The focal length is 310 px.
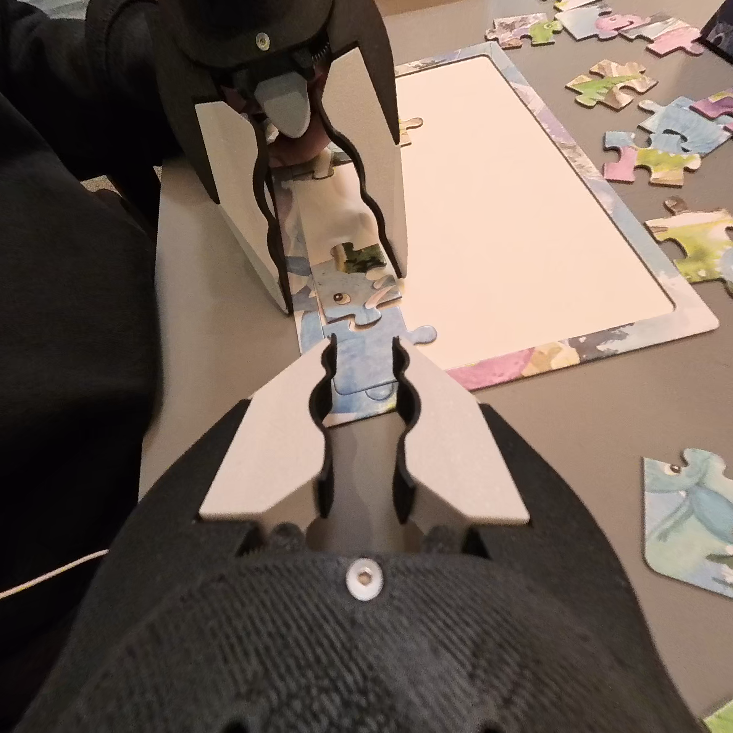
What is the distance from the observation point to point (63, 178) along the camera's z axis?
0.623 feet

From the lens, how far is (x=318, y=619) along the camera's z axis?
0.045 metres

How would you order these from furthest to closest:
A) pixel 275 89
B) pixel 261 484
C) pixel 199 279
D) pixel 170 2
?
pixel 199 279 → pixel 275 89 → pixel 170 2 → pixel 261 484

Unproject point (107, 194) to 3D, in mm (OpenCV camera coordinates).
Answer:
(-200, -133, 238)

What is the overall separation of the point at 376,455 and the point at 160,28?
21.0 cm

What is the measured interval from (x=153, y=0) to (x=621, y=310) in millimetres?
367

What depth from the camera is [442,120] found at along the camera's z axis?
0.242 metres

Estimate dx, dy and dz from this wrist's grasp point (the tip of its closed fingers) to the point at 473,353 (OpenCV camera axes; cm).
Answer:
(5.8, 0.7, 1.4)

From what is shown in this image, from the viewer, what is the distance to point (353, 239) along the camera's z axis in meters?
0.205

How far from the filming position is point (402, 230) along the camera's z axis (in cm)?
16.9

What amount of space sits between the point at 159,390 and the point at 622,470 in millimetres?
242

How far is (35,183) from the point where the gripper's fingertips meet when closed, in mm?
209

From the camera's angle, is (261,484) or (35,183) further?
(35,183)

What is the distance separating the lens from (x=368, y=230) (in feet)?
0.678

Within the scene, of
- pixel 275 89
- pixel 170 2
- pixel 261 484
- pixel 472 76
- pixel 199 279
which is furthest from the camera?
pixel 472 76

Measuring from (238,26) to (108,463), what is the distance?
208 millimetres

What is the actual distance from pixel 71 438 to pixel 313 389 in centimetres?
12.8

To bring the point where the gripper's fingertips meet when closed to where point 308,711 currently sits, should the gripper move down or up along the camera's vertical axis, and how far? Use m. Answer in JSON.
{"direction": "down", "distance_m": 0.057}

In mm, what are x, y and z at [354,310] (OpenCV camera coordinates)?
(-7, -34, 185)

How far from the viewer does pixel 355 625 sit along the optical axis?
1.77 inches

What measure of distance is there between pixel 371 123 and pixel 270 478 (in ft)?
0.530

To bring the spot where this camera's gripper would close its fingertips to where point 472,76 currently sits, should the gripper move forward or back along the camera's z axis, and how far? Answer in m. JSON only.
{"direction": "forward", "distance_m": 0.106}

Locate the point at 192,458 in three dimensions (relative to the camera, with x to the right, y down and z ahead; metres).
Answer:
(-0.042, 0.022, 0.075)

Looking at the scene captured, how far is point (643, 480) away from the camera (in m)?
0.137

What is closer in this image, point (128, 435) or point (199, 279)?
point (128, 435)

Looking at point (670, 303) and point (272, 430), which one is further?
point (670, 303)

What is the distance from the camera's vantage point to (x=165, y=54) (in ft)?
0.436
